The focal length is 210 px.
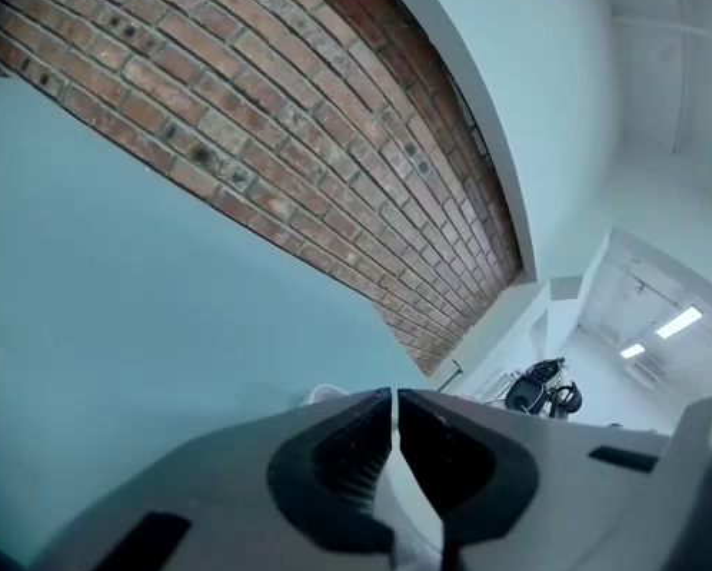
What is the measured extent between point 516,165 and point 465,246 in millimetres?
405

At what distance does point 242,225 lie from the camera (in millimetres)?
517

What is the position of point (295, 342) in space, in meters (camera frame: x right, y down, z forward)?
(-0.089, 0.083, 0.312)

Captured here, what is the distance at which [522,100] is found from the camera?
0.424 meters

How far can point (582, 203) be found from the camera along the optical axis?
92.9 cm

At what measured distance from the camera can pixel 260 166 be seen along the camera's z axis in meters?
0.463

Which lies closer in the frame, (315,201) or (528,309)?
(315,201)

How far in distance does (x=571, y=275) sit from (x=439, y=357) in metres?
1.021

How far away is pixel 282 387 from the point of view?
0.228 meters

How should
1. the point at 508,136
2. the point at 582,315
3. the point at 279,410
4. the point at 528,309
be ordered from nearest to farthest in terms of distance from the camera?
the point at 279,410
the point at 508,136
the point at 528,309
the point at 582,315

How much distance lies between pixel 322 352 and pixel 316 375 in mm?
56

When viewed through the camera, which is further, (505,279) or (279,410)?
(505,279)

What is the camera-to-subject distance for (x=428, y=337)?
44.15 inches

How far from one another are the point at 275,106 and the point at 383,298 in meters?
0.693

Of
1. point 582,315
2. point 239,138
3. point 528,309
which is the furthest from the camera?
point 582,315

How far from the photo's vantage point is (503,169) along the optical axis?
1.983 feet

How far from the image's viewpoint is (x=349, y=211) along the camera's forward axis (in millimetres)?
601

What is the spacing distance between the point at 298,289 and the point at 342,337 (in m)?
0.138

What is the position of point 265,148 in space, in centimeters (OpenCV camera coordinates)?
(-22.0, -31.3, 44.4)

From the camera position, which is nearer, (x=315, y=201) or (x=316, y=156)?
(x=316, y=156)

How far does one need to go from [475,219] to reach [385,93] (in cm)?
61.0

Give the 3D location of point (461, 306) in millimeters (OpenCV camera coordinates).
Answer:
(582, 124, 1107)

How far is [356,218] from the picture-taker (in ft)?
2.040
